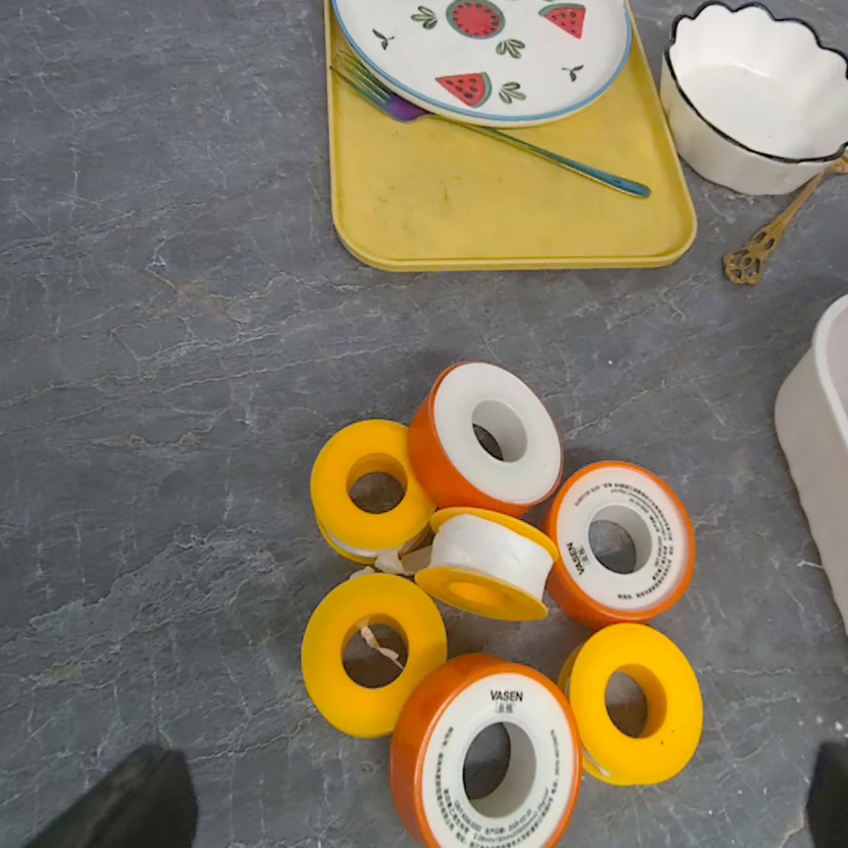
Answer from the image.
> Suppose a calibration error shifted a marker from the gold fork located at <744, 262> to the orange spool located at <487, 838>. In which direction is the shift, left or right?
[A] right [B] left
B
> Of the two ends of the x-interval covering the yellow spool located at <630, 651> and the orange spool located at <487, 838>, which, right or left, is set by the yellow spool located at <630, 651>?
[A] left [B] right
B
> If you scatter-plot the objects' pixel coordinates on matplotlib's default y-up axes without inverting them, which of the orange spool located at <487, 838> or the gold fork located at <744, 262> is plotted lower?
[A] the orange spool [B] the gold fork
B
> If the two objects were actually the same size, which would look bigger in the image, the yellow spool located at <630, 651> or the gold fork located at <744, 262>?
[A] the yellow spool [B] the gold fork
A
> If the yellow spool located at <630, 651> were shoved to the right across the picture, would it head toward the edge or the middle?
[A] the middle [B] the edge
B
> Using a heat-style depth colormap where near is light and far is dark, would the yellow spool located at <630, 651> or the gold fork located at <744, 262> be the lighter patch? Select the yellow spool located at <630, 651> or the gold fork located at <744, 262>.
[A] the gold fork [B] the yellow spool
B
